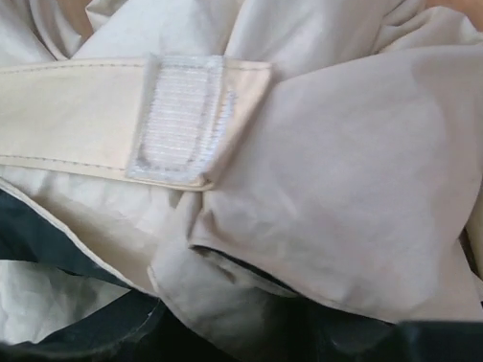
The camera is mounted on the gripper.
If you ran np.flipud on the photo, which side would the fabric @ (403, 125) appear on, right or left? right
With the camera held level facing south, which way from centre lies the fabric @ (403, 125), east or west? west
